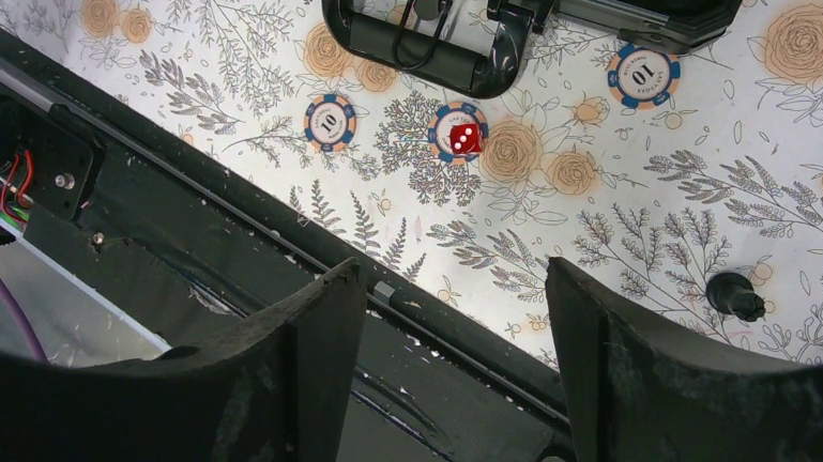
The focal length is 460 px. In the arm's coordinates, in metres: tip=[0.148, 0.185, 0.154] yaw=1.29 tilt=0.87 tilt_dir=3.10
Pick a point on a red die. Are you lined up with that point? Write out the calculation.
Red die: at (465, 133)
Going straight down, the gripper lands at: (524, 230)
Error right in the image: about -0.033 m
Error up in the image: about 0.060 m
Image right, in the arm's axes = (cos(yaw), sin(yaw)) = (cos(1.29), sin(1.29)) = (0.277, 0.961)
Image up, in the arm's axes = (-sin(yaw), cos(yaw)) = (-0.961, 0.277)
Move = error right * image right + error up * image up = -0.033 * (0.277, 0.961) + 0.060 * (-0.961, 0.277) = (-0.067, -0.015) m
Target = tip + move = (0.148, 0.185) + (-0.067, -0.015) = (0.081, 0.170) m
Length of the move = sqrt((-0.067)^2 + (-0.015)^2) = 0.069 m
Lined up (within 0.02 m)? 0.069 >= 0.02, so no
